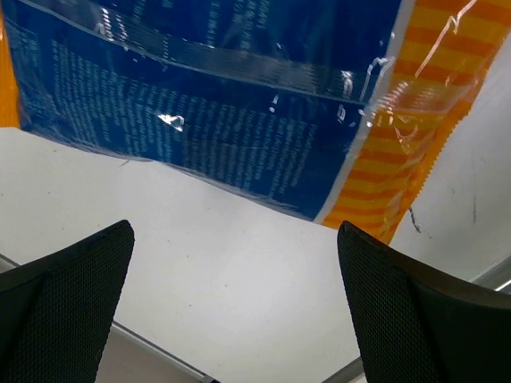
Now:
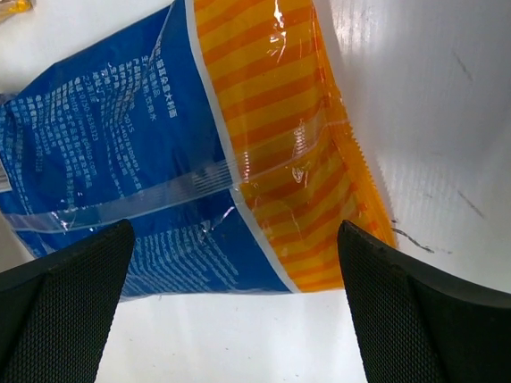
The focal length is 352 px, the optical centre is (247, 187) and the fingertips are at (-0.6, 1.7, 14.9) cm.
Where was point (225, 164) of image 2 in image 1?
[375, 81]
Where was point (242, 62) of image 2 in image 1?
out of view
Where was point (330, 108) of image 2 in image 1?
[475, 85]
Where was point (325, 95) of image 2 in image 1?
[480, 71]
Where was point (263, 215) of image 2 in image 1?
[371, 147]
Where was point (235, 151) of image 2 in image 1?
[395, 75]
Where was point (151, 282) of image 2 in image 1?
[193, 154]
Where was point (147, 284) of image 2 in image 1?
[186, 154]
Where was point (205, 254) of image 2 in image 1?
[288, 155]
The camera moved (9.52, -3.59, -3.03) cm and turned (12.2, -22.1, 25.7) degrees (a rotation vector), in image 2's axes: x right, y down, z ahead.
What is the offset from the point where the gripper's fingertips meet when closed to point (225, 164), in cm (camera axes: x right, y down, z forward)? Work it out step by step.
Match in image 1: (375, 81)
Lens distortion: small
Corrected for the turn = (375, 81) rotated by (-12.2, 22.1, -25.7) degrees = (486, 60)
Parallax in x = 486 - 225 = 261 px
Pixels from centre = 486 - 247 = 239 px
Depth = (focal length * move right - pixels from centre * move ahead) / parallax = (352 * 9.52 - 239 * (-3.03)) / 261 = (3351.04 - (-724.17)) / 261 = 4075.21 / 261 = 15.6 cm
Right of the camera = (x - centre x) * depth / focal length = (225 - 247) * 15.6 / 352 = -1.0 cm
Down from the camera = (y - centre y) * depth / focal length = (164 - 187) * 15.6 / 352 = -1.0 cm
From the fingertips = (right, down, depth) - fingertips = (-1.0, -1.0, 15.6) - (-0.6, 1.7, 14.9) = (-0.4, -2.7, 0.7) cm
Is that point where the fingertips would close? no
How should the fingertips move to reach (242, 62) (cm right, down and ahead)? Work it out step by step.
Match in image 1: out of view, so can't triangulate
Depth by eye ≈ 14.3 cm
Right of the camera = (x - centre x) * depth / focal length = (242 - 247) * 14.3 / 352 = -0.2 cm
Down from the camera = (y - centre y) * depth / focal length = (62 - 187) * 14.3 / 352 = -5.1 cm
From the fingertips = (right, down, depth) - fingertips = (-0.2, -5.1, 14.3) - (-0.6, 1.7, 14.9) = (0.4, -6.8, -0.6) cm
Is that point where the fingertips would close? no
